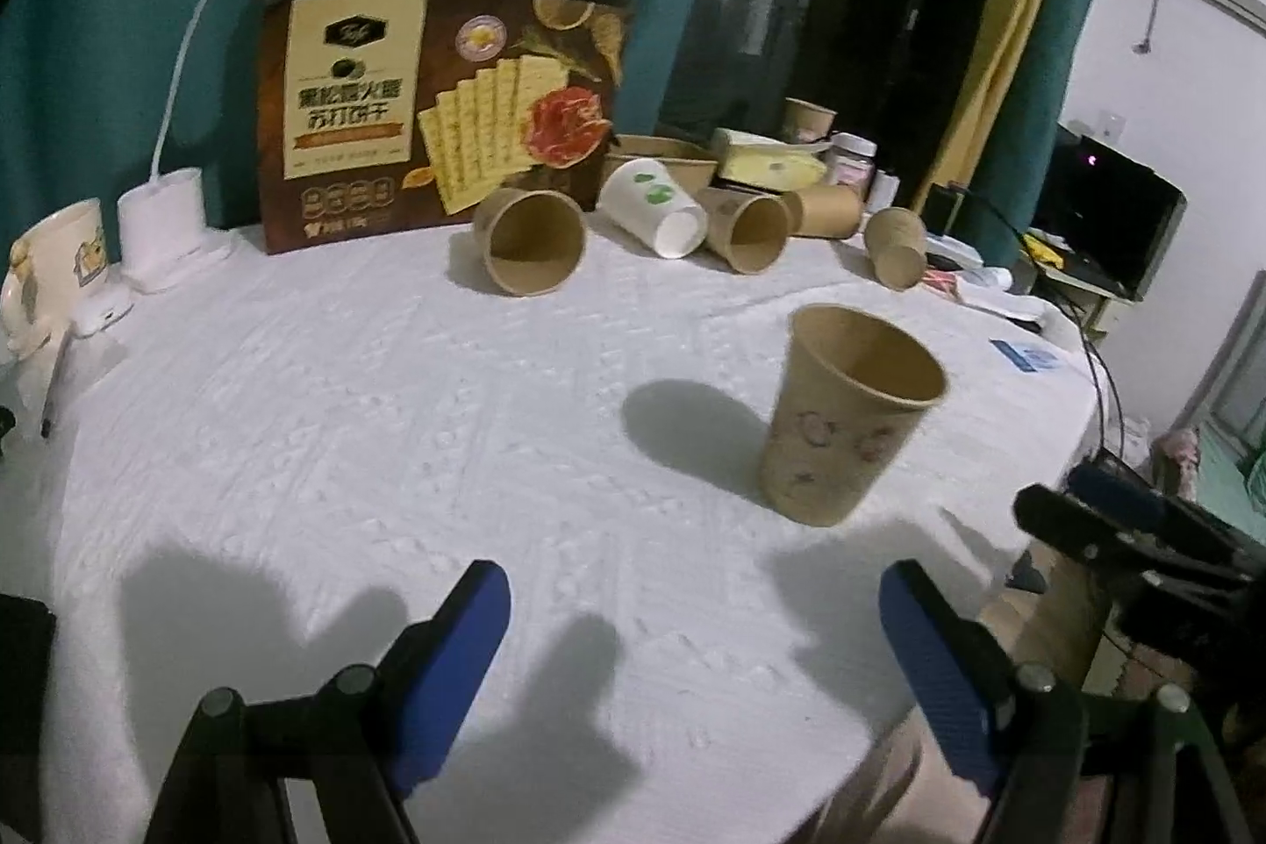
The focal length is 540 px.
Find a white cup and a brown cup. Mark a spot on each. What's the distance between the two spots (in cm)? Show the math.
White cup: pixel (642, 200), depth ≈ 42.9 cm
Brown cup: pixel (827, 397), depth ≈ 19.9 cm
Offset across the image ≈ 19.9 cm
Depth offset = 42.9 − 19.9 = 23.0 cm
Distance = √(offset across the image² + depth offset²) = √(19.9² + 23.0²) = 30.4 cm
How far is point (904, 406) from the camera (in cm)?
18.8
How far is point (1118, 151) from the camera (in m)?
1.33
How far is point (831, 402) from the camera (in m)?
0.20
